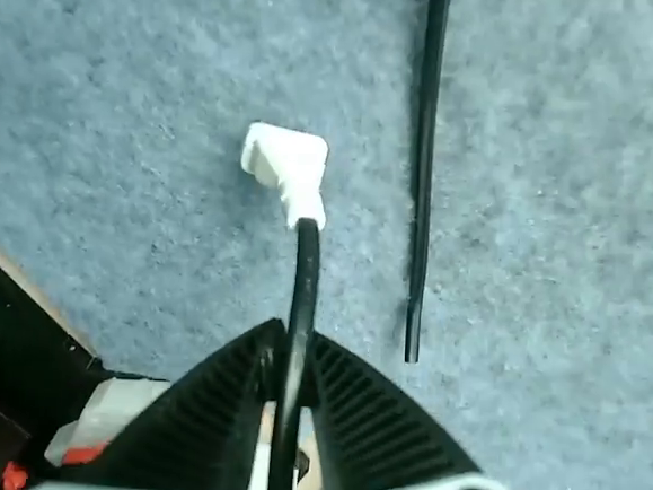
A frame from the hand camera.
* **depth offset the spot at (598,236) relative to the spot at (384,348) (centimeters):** -2.9
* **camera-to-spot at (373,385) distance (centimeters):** 10.5
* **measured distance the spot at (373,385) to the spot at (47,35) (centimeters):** 13.2
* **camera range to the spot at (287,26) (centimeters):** 14.3
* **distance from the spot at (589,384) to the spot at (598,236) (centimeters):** 6.8
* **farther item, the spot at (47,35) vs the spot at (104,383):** spot at (104,383)
